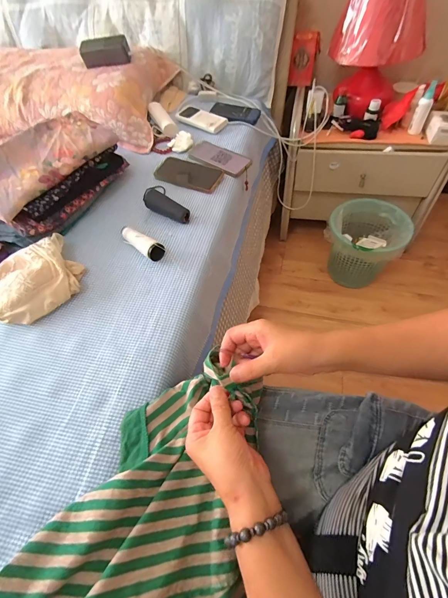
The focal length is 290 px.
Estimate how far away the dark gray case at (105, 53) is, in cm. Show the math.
Edges: (80, 55), (129, 48)
Real span across the line of sight ≈ 13.6 cm
Span in pixels = √((129 - 80)² + (55 - 48)²) = 49 px
Depth = focal length · real span / span in pixels = 290 · 13.6 / 49 = 80.5 cm
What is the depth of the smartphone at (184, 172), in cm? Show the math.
Edges: (157, 166), (219, 183)
Real span across the line of sight ≈ 15.5 cm
Span in pixels = √((219 - 157)² + (183 - 166)²) = 64 px
Depth = focal length · real span / span in pixels = 290 · 15.5 / 64 = 70.2 cm
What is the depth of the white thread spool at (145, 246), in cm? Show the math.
Edges: (121, 230), (163, 256)
Real span across the line of sight ≈ 10.0 cm
Span in pixels = √((163 - 121)² + (256 - 230)²) = 49 px
Depth = focal length · real span / span in pixels = 290 · 10.0 / 49 = 59.2 cm
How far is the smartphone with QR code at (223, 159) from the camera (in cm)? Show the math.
Edges: (193, 146), (247, 169)
Real span across the line of sight ≈ 14.9 cm
Span in pixels = √((247 - 193)² + (169 - 146)²) = 59 px
Depth = focal length · real span / span in pixels = 290 · 14.9 / 59 = 73.2 cm
